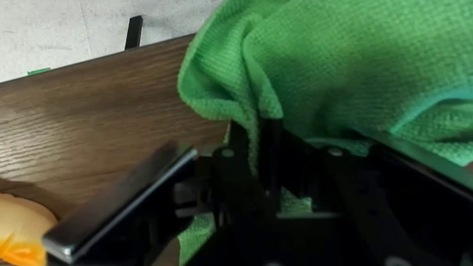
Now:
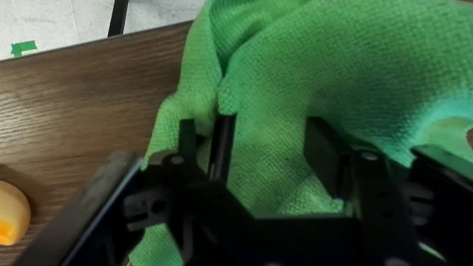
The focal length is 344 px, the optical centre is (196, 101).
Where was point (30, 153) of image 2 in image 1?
[60, 170]
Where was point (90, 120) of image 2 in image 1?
[123, 132]
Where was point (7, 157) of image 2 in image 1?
[37, 175]
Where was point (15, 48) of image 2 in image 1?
hidden
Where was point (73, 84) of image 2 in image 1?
[106, 95]
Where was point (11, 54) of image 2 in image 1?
hidden
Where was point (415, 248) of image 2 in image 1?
on the gripper
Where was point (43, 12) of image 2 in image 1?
[59, 40]
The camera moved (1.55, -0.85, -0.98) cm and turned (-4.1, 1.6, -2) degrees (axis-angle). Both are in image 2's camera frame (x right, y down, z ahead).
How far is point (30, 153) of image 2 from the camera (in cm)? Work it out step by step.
Same point in image 1: (60, 170)
Lens distortion: small
Corrected for the turn = (60, 170) rotated by (4.1, -1.6, 2) degrees = (48, 140)
Disparity in x = 48 - 30 = 18 px
Pixels from centre = 48 - 196 = -148 px
Depth = (focal length * move right - pixels from centre * move ahead) / disparity = (344 * 1.55 - (-148) * (-0.98)) / 18 = (533.2 - 145.04) / 18 = 388.16 / 18 = 21.6 cm
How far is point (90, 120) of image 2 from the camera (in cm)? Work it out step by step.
Same point in image 1: (123, 132)
Lens distortion: small
Corrected for the turn = (123, 132) rotated by (4.1, -1.6, 2) degrees = (113, 105)
Disparity in x = 113 - 90 = 23 px
Pixels from centre = 113 - 196 = -83 px
Depth = (focal length * move right - pixels from centre * move ahead) / disparity = (344 * 1.55 - (-83) * (-0.98)) / 23 = (533.2 - 81.34) / 23 = 451.86 / 23 = 19.6 cm
